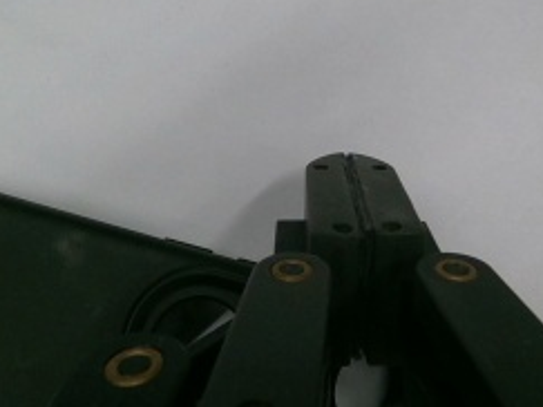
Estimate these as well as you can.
Camera distance of point (432, 112)? (Unit: inches) Tell me briefly.

About 4.8 in.

Camera distance of point (204, 97)? (Unit: inches) Tell me briefly.

About 4.9 in.

Camera distance of point (162, 164)? (Unit: inches) Tell me briefly.

About 4.7 in.

Camera distance of point (343, 48)? (Unit: inches) Tell me briefly.

About 5.0 in.

Camera distance of point (81, 202)? (Unit: inches) Tell me briefly.

About 4.6 in.

Camera distance of point (313, 90)? (Unit: inches) Tell me briefly.

About 4.9 in.

distance camera point (490, 126)
(Unit: inches) Tell me briefly.

Around 4.8 in.

